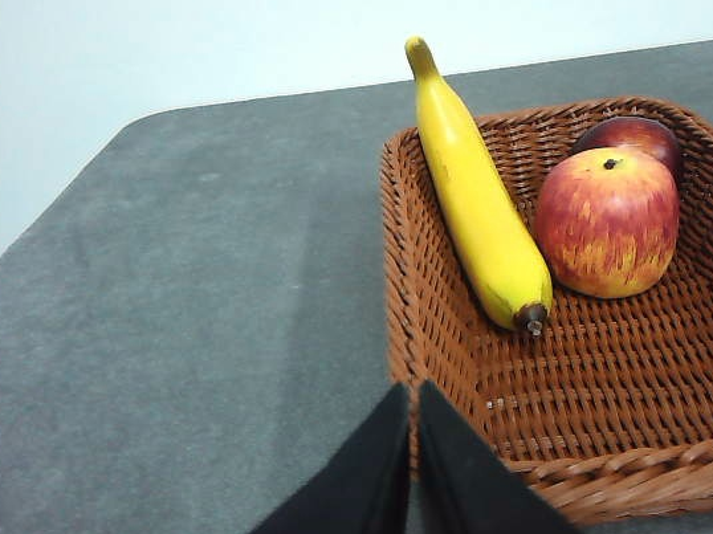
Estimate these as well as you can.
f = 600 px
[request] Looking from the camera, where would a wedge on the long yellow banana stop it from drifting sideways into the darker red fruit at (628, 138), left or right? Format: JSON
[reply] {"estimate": "right"}
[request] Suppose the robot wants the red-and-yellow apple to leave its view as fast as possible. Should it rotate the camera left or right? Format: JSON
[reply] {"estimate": "left"}
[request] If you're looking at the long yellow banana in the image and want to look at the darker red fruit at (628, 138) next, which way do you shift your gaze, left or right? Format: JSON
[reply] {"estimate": "right"}
